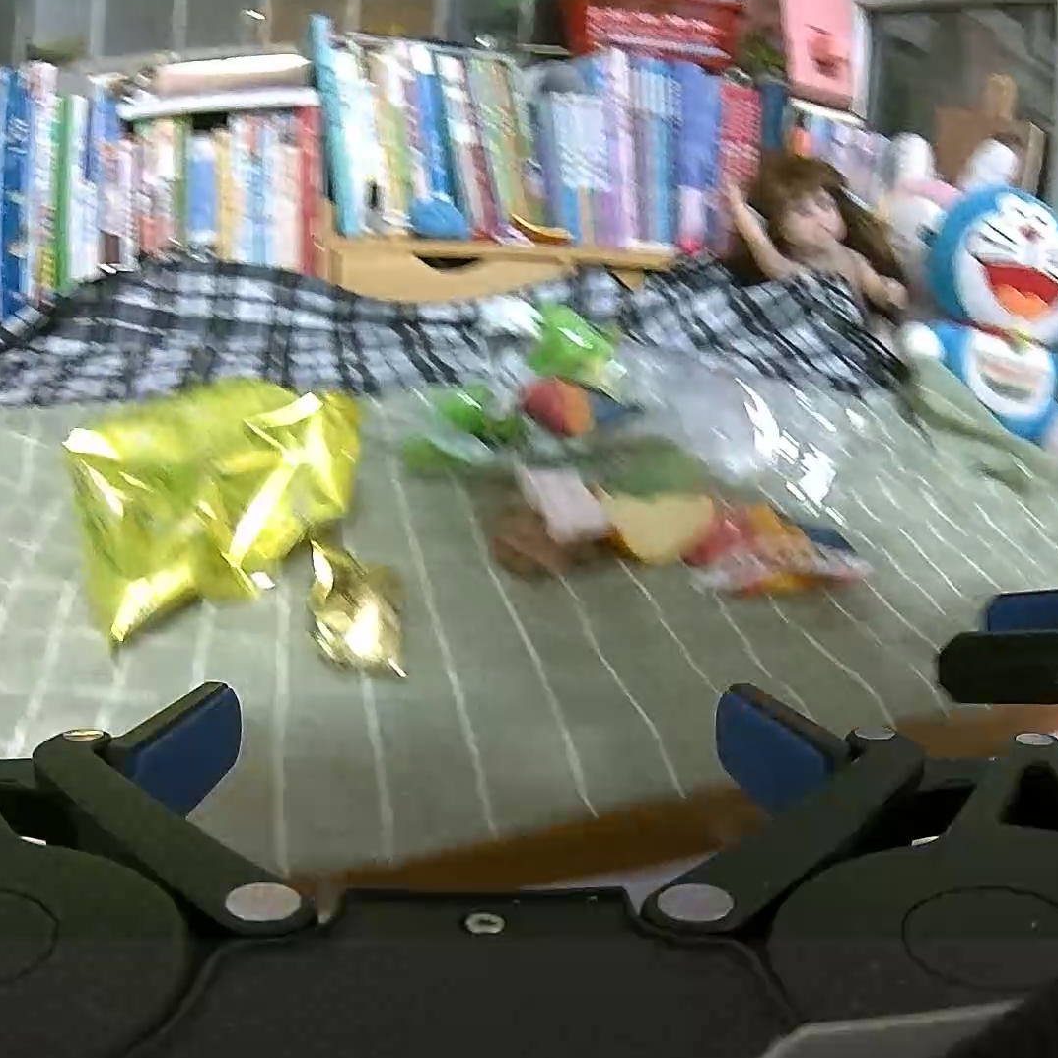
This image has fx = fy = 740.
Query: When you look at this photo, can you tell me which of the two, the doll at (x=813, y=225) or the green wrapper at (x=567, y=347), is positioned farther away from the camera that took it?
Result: the doll
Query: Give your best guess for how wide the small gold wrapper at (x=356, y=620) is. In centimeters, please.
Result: 3.3 centimeters
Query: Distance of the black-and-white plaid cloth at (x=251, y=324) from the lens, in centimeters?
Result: 67.5 centimeters
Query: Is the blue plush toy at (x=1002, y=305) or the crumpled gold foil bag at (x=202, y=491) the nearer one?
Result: the crumpled gold foil bag
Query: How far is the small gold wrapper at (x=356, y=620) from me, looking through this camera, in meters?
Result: 0.255 meters
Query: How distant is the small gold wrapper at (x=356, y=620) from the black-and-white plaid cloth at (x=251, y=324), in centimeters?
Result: 50.7 centimeters
